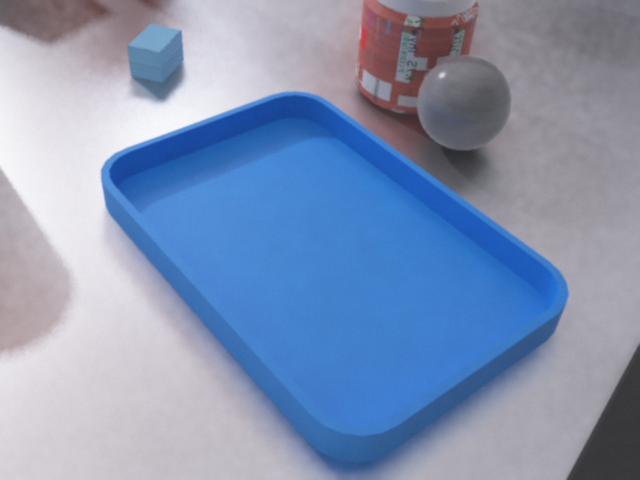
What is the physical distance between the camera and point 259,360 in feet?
1.233

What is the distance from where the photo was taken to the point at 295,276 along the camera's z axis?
446 mm

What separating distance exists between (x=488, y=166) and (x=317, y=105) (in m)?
0.131

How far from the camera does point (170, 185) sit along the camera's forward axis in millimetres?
501

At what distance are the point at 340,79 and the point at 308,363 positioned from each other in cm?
29.5

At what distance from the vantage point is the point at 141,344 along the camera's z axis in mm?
405

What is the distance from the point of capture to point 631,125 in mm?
594

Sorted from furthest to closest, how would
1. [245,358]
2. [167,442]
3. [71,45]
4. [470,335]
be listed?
[71,45] > [470,335] > [245,358] > [167,442]

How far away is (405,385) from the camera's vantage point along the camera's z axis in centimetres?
39.2

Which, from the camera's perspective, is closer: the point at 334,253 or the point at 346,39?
the point at 334,253

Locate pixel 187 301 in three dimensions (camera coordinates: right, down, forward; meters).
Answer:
(-0.075, 0.035, 0.427)

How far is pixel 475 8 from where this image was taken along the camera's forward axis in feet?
1.816

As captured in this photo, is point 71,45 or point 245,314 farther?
point 71,45

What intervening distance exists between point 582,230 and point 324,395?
221 millimetres

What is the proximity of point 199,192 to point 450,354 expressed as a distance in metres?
0.197

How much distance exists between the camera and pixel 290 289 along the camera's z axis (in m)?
0.438

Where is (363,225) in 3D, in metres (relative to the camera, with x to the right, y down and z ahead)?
(0.028, -0.009, 0.483)
